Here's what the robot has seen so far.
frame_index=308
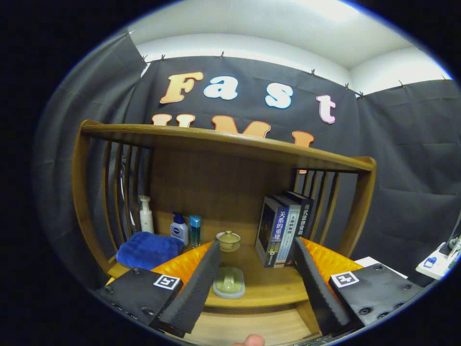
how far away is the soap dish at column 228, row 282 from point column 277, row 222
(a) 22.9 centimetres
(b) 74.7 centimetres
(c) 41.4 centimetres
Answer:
a
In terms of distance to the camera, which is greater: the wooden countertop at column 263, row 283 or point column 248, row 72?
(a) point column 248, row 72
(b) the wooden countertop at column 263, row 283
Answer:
a
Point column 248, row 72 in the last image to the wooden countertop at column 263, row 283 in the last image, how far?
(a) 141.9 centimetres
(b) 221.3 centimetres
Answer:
a
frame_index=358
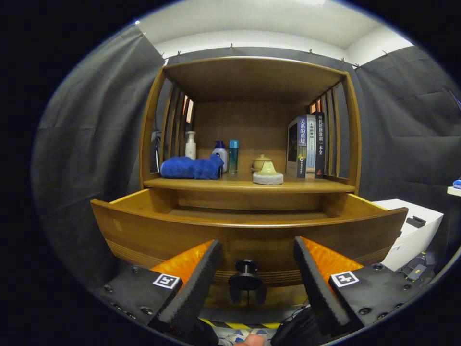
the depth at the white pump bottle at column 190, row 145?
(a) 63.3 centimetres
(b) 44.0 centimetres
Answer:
a
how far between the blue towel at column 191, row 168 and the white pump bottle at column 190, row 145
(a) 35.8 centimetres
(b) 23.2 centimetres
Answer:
b
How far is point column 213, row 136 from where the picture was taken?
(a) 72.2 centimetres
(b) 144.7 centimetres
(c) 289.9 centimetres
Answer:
a
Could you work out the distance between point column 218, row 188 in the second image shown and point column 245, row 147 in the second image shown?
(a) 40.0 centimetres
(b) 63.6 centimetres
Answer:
a
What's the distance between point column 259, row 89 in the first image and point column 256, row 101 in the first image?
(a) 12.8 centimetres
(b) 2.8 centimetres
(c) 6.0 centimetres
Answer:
a
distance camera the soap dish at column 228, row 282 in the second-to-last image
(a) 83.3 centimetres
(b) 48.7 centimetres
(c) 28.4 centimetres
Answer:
c
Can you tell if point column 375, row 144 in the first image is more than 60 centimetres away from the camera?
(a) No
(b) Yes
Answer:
b
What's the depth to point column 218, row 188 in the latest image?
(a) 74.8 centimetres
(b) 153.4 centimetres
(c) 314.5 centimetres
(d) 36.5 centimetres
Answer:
d
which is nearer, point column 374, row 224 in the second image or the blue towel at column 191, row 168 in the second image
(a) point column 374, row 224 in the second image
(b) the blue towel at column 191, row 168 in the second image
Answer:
a
